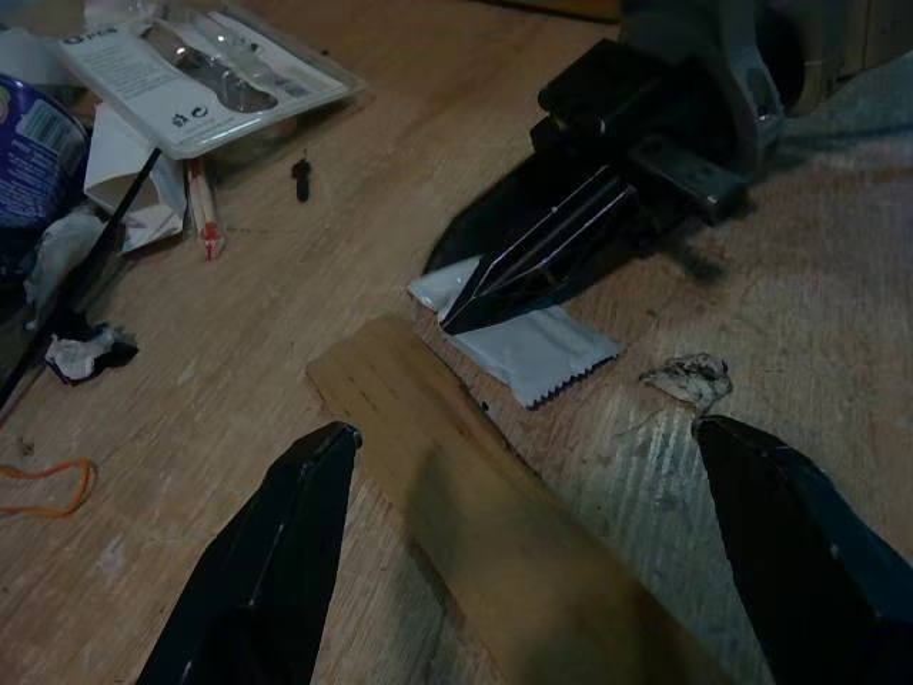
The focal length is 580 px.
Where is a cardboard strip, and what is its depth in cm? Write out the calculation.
Position in the image: (471, 485)
Opposite edges: (446, 591), (554, 495)
Size in the image = sqrt((554 - 446)^2 + (591 - 495)^2) = 144 px
Actual size: about 3.9 cm
Depth = focal length * actual size / size in the image = 580 * 3.9 / 144 = 15.7 cm
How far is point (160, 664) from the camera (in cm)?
6.0
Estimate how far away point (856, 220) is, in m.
0.223
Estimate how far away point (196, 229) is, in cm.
27.1
